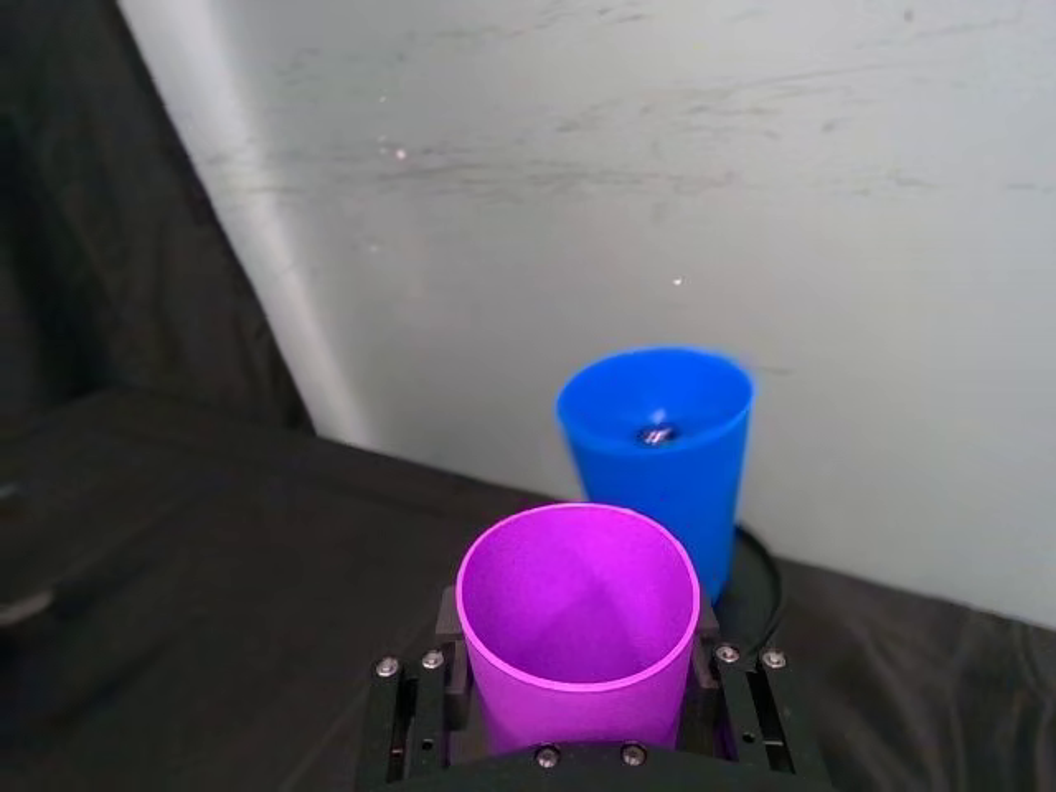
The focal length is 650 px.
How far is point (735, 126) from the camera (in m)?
0.55
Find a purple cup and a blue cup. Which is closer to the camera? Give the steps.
Purple cup: at (578, 594), depth ≈ 16.1 cm
Blue cup: at (654, 419), depth ≈ 24.5 cm
Depths: 16.1 < 24.5
Closer to the camera: purple cup
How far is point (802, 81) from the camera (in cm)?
50.4
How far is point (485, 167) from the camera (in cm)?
69.1
